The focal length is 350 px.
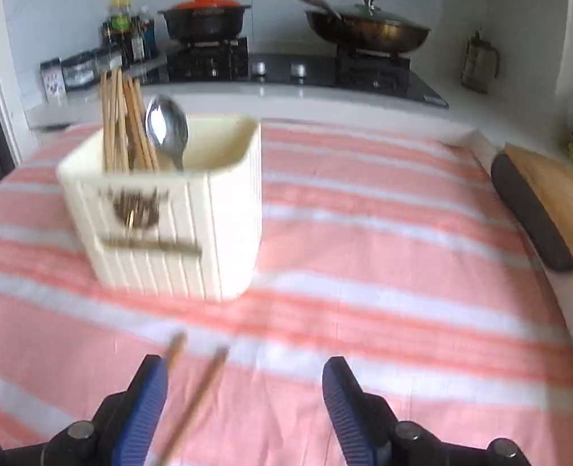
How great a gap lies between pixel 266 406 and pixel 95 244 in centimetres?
19.7

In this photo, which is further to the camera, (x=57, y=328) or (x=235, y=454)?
(x=57, y=328)

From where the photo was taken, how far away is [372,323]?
0.288 metres

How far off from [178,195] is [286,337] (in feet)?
0.459

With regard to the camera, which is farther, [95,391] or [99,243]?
[99,243]

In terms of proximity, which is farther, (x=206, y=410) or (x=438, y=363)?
(x=438, y=363)

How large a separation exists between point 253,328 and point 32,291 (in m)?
0.240

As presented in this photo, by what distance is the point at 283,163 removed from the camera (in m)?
0.515

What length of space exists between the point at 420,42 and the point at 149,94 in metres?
0.648

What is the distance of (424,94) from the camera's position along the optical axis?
72.9cm

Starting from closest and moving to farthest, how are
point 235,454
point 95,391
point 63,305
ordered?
point 235,454, point 95,391, point 63,305

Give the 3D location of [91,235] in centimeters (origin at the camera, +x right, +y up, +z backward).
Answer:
(-16.7, 0.1, -26.6)

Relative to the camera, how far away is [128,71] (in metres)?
0.908

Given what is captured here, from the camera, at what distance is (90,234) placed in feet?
0.875

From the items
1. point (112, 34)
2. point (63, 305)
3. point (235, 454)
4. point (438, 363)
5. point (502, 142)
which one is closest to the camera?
point (235, 454)

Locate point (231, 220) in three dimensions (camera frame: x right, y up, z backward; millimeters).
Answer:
(-40, 9, -258)

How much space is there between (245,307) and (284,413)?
0.103 meters

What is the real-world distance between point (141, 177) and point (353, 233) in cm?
23.5

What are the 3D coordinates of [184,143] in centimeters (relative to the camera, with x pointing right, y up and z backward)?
(-9.8, 9.0, -32.6)

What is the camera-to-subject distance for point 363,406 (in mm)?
85

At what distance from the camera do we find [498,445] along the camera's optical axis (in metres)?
0.066

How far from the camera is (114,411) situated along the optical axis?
0.247 feet

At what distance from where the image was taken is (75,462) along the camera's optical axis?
53 millimetres
